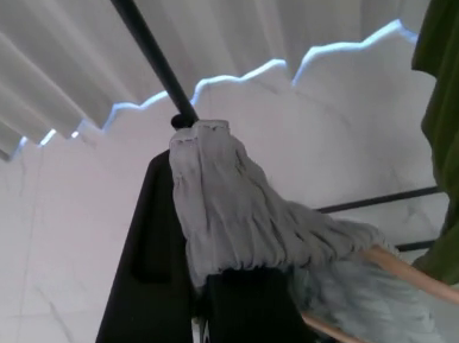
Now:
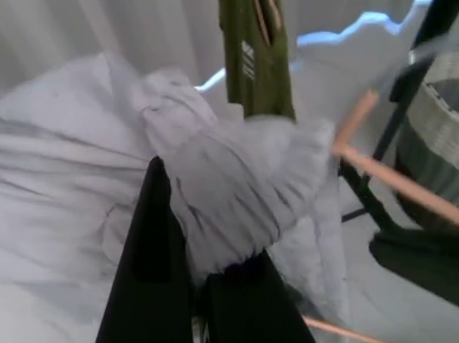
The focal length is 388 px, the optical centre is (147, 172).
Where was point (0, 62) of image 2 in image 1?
[143, 5]
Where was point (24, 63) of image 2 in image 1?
[166, 8]
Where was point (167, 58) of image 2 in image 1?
[326, 10]
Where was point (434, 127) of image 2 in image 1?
out of view
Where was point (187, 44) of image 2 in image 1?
out of view
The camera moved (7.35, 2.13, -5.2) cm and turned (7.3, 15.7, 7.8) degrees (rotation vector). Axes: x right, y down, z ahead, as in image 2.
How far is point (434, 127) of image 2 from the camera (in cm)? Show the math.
In image 1: out of view, so can't triangulate
Depth by eye ≈ 85.2 cm
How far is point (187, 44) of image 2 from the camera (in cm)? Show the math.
In image 1: out of view, so can't triangulate
Depth by eye ≈ 135.2 cm
